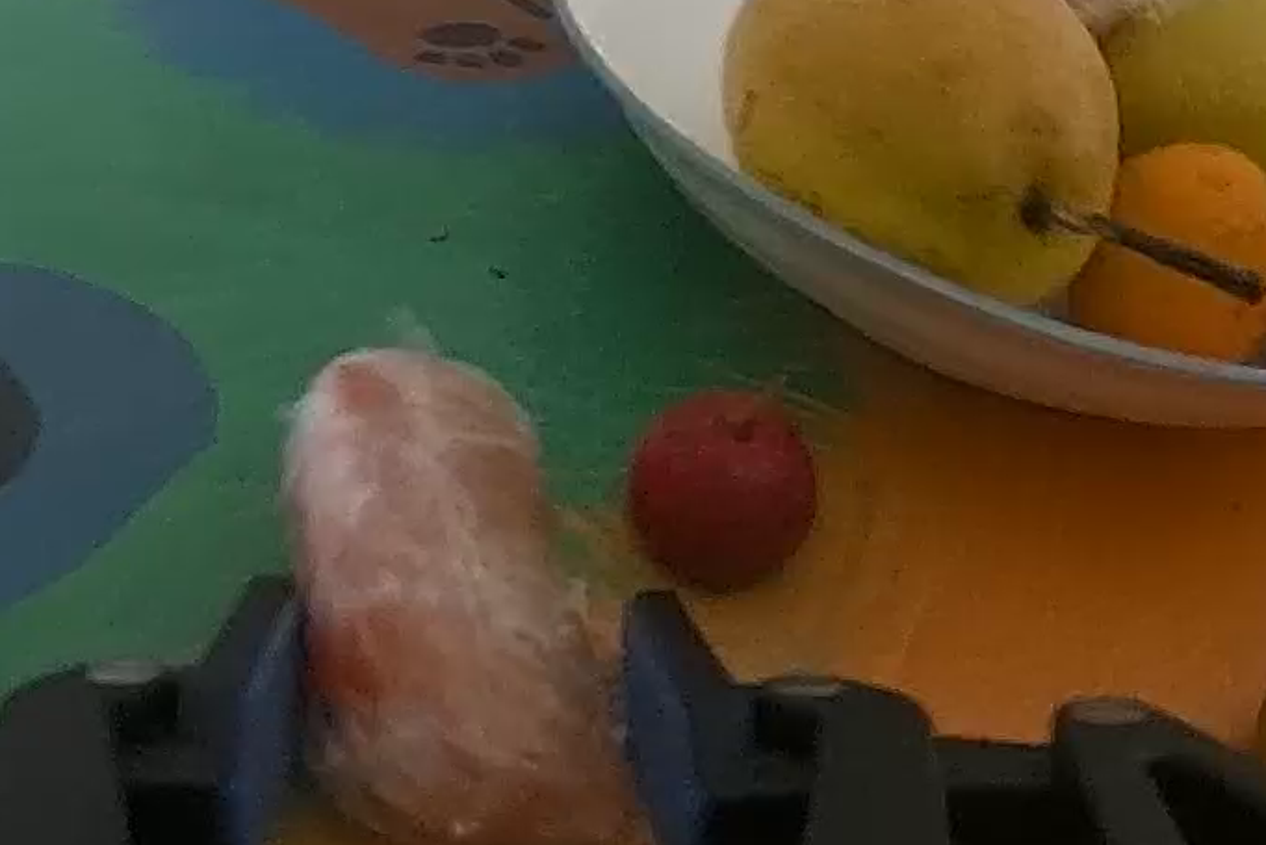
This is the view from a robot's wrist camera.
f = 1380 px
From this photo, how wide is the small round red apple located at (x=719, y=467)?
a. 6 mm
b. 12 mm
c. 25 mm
c
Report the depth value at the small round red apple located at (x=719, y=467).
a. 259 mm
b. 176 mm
b
